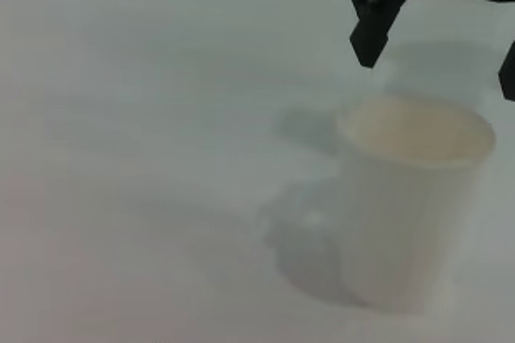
| the cup span | 9.8 cm. |
| camera range to the cup | 42.7 cm. |
| the cup - width | 5.7 cm. |
